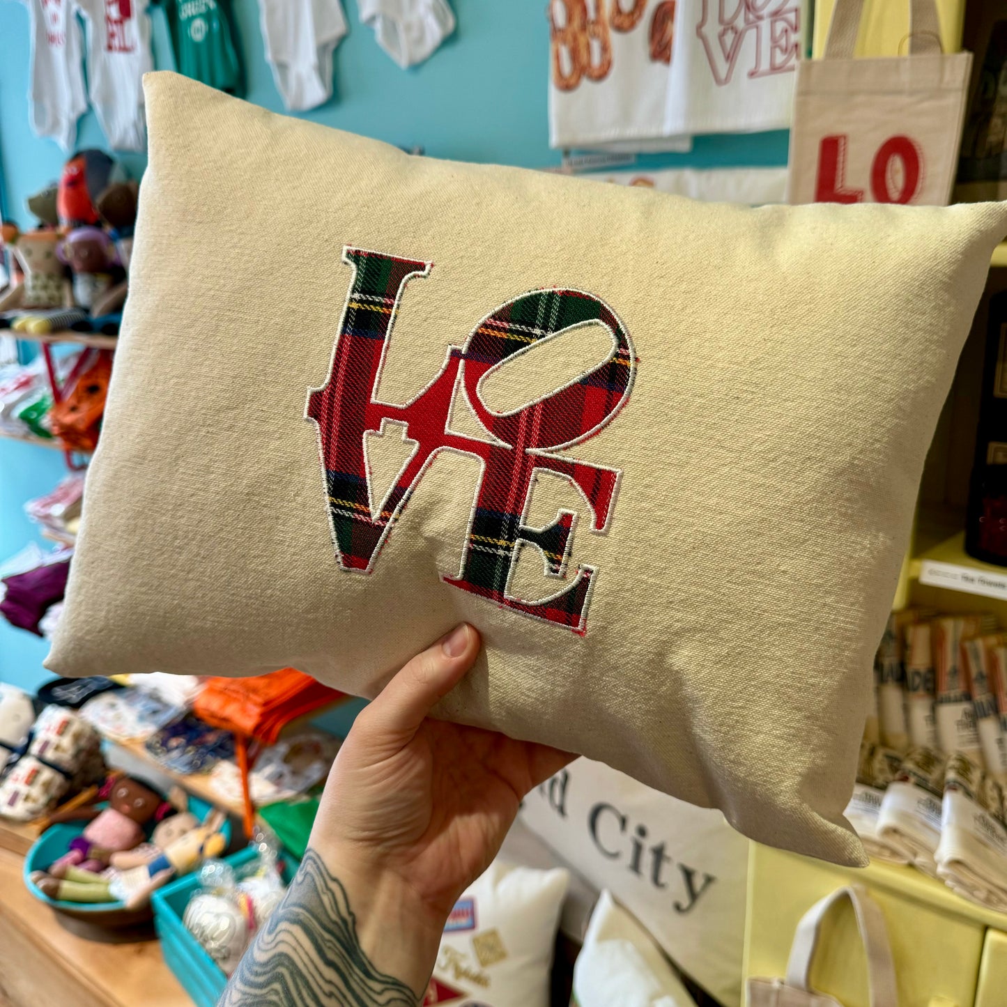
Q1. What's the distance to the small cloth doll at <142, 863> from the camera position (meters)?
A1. 1.525 meters

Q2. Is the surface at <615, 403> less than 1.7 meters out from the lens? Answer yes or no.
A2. yes

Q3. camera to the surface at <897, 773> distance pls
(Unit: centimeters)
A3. 106.5 centimeters

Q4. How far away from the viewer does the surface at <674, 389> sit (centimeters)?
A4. 77.4 centimeters

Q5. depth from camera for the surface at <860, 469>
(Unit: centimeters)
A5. 76.3 centimeters

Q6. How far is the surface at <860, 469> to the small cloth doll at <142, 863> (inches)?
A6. 43.3 inches

